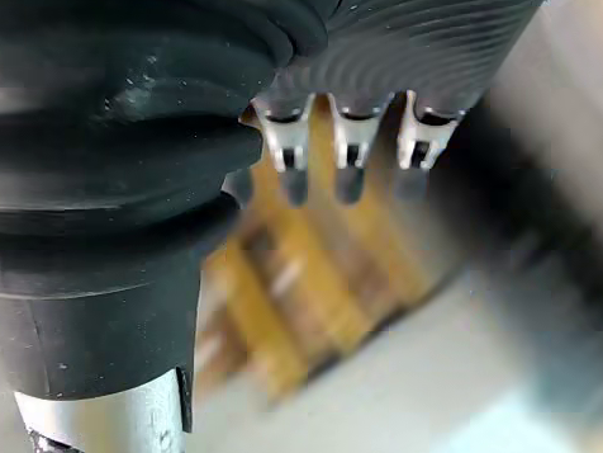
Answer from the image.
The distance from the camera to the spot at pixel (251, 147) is 7.1 centimeters.
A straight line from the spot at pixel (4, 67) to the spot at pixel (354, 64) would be 6.8 centimeters long.
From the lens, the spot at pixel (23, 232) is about 6.3 centimeters away.
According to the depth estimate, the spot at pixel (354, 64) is 9.1 centimeters from the camera.
